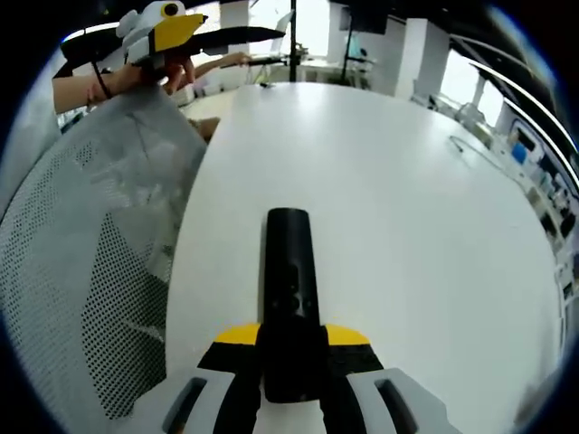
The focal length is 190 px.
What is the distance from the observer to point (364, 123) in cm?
33.5

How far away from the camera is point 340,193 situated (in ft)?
0.66

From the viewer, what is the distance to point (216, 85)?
2.90 m

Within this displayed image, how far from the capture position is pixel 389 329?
0.12m

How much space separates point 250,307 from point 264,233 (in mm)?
67

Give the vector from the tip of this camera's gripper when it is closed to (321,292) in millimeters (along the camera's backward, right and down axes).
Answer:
(-12, 13, -10)

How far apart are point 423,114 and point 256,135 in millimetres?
709

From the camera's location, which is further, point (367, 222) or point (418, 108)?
point (418, 108)

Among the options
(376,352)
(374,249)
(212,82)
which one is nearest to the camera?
(376,352)

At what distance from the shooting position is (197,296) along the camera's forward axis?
0.438ft

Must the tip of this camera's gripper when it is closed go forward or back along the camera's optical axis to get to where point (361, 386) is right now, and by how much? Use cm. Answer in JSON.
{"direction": "back", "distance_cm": 8.0}

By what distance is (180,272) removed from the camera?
14.4 centimetres

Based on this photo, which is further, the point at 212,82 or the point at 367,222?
the point at 212,82

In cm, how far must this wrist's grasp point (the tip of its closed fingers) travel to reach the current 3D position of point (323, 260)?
4.5

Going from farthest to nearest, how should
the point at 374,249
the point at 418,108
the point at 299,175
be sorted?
the point at 418,108 > the point at 299,175 > the point at 374,249

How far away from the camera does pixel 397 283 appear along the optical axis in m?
0.14

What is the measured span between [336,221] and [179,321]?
0.538ft

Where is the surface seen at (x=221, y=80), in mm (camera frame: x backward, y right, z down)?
(-2837, -1421, -3130)

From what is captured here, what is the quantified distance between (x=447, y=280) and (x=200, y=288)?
0.23 m

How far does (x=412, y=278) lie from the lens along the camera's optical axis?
5.69 inches

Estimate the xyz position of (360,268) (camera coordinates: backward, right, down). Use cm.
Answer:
(-15.1, 5.9, 3.1)

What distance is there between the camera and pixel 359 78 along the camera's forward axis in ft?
4.82

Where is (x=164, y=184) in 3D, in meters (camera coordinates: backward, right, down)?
(-0.190, -0.152, -0.057)

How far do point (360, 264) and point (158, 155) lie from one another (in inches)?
10.04

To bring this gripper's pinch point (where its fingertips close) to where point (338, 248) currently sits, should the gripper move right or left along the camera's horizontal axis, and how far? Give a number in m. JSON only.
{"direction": "right", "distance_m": 0.031}

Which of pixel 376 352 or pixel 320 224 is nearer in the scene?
pixel 376 352

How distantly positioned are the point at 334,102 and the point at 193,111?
10.361 ft
